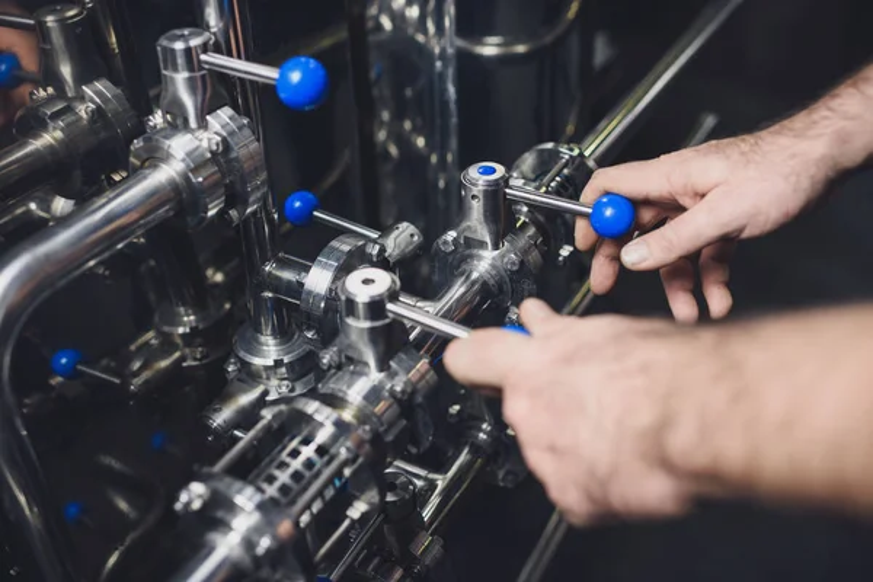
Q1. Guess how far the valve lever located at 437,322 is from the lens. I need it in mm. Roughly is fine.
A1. From where the picture was taken, the valve lever located at 437,322 is about 999mm away.

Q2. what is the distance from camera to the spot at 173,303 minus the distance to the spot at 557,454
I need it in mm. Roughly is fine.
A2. Along the optical axis, the spot at 173,303 lies beyond the spot at 557,454 by 288mm.

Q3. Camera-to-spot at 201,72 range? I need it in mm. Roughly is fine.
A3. Seen from the camera, the spot at 201,72 lies at a depth of 1025mm.

